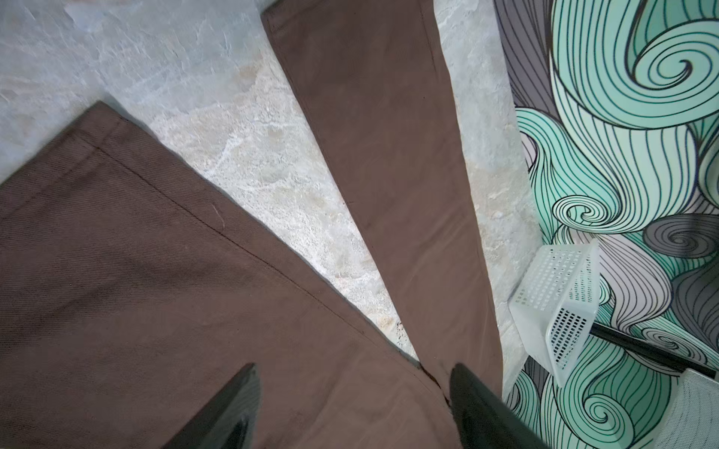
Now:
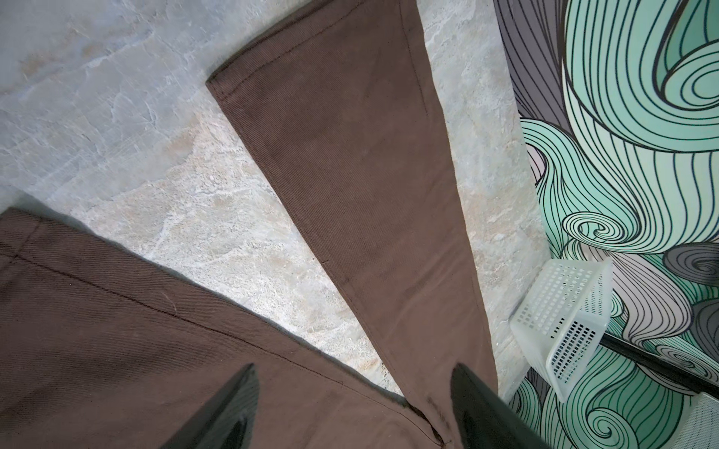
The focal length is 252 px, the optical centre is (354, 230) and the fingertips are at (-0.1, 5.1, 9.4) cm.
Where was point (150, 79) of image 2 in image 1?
[229, 13]
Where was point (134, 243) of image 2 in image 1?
[201, 156]
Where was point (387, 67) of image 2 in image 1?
[404, 27]
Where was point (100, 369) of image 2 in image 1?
[155, 275]
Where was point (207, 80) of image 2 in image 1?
[262, 13]
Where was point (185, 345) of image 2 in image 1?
[228, 265]
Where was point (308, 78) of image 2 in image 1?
[340, 26]
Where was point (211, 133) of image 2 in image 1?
[270, 69]
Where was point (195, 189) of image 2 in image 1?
[254, 117]
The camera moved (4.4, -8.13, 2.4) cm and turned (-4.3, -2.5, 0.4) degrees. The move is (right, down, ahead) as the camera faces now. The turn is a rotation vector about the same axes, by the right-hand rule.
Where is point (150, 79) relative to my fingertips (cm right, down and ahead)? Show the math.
In image 1: (229, 13)
Lens distortion: small, but non-square pixels can throw off triangulation
Depth ≈ 16.8 cm
Right of the camera ≈ -13.6 cm
Down from the camera ≈ -9.5 cm
From the fingertips = (right, down, depth) - fingertips = (-13.6, -9.5, 16.8) - (-0.1, 5.1, 9.4) = (-13.5, -14.6, 7.4) cm
Between the fingers? no
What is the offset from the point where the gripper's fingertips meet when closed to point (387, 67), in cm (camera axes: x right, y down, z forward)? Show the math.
In image 1: (404, 27)
Lens distortion: small, but non-square pixels can throw off triangulation
Depth ≈ 25.8 cm
Right of the camera ≈ 3.4 cm
Down from the camera ≈ -15.7 cm
From the fingertips = (right, down, depth) - fingertips = (3.4, -15.7, 25.8) - (-0.1, 5.1, 9.4) = (3.5, -20.8, 16.4) cm
Between the fingers? no
